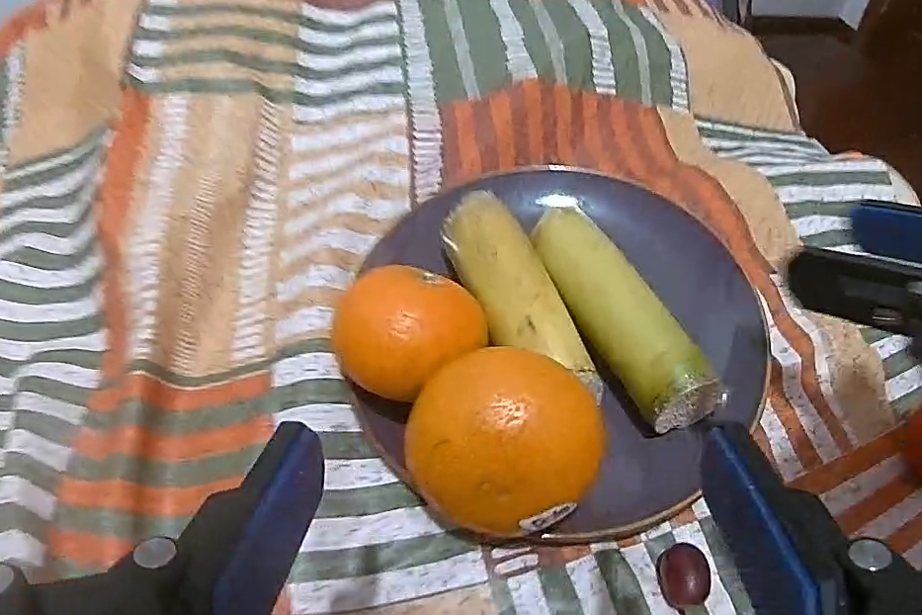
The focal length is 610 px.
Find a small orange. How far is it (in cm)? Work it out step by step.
Pixel: (400, 322)
Endpoints: (343, 371), (458, 283)
Size in the image = sqrt((458 - 343)^2 + (371 - 283)^2) = 145 px
Actual size ≈ 5.6 cm
Distance from the camera = focal length * actual size / size in the image = 610 * 5.6 / 145 = 23.6 cm
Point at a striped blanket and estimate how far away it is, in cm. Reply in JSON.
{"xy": [120, 255], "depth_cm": 25.7}
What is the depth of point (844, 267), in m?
0.145
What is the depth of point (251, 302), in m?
0.281
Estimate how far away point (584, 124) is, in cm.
39.6
